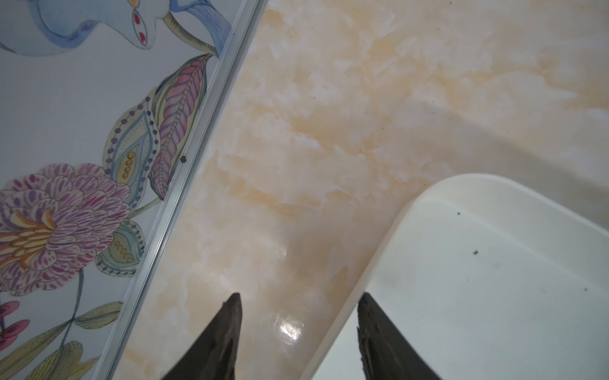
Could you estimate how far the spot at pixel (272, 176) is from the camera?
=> That's 0.14 m.
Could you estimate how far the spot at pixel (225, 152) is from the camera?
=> That's 0.15 m.
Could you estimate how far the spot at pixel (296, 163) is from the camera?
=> That's 0.14 m.
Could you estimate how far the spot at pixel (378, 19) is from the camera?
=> That's 0.13 m.
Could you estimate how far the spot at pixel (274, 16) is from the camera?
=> That's 0.14 m.
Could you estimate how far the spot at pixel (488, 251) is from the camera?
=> That's 0.11 m.
